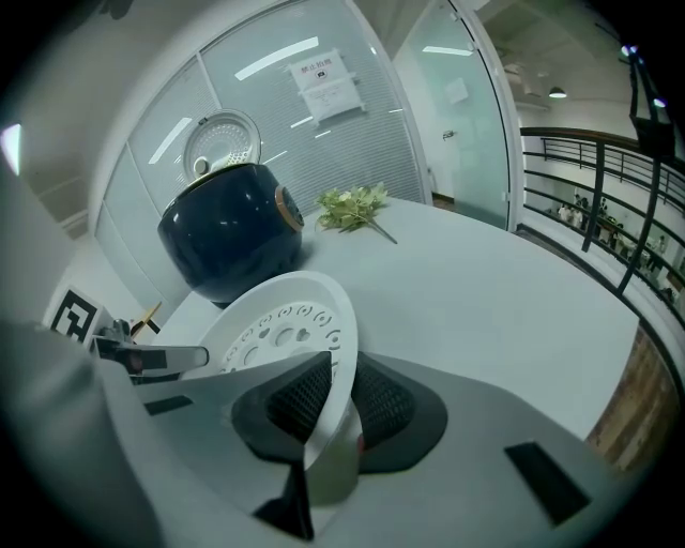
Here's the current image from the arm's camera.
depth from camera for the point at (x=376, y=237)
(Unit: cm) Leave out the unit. 30.8
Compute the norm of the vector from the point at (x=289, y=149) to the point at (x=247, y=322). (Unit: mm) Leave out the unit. 1126
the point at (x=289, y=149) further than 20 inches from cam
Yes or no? yes
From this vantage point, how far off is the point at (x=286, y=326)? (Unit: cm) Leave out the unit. 16.4
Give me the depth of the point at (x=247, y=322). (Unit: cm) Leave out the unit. 18.8
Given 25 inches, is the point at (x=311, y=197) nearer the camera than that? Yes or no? no
